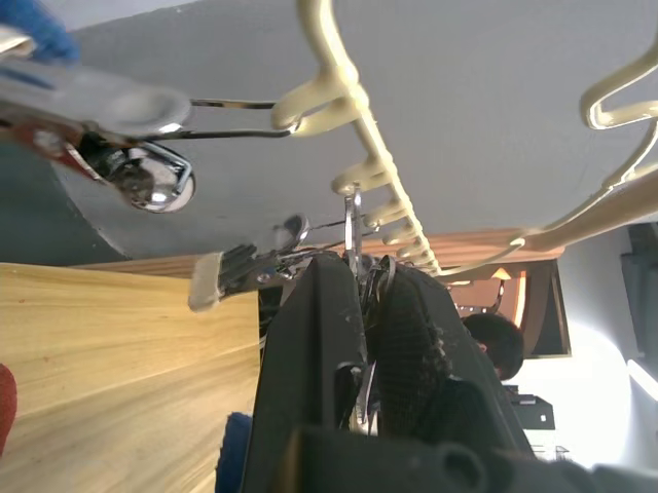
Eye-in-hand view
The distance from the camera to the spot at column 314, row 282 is 80 mm.
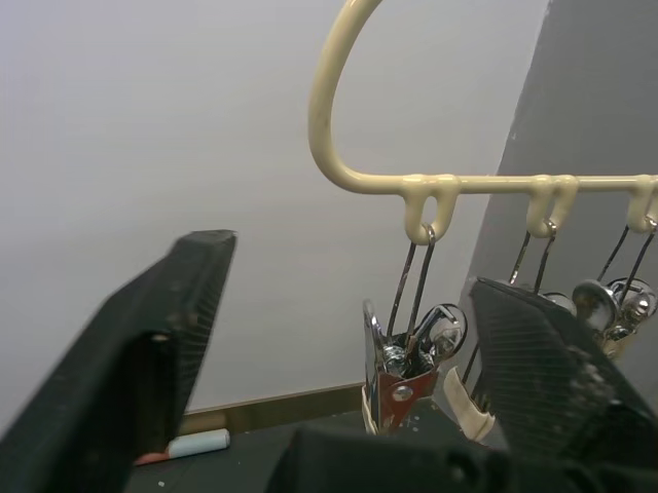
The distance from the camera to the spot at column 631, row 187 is 220 mm.
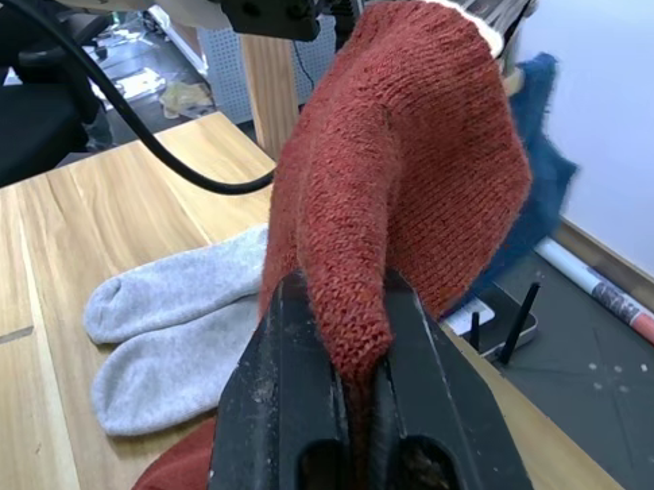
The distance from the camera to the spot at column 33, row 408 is 330 mm.
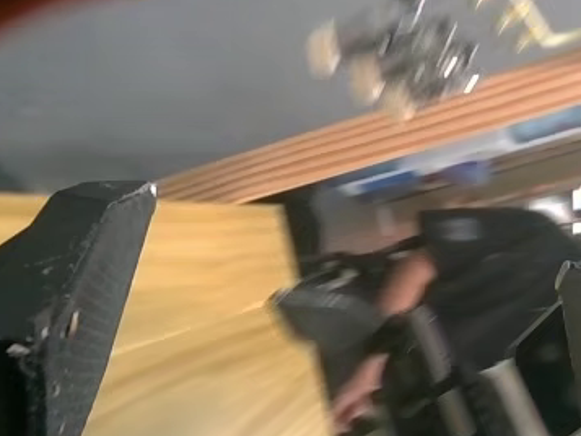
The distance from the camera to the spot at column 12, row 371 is 65 mm.
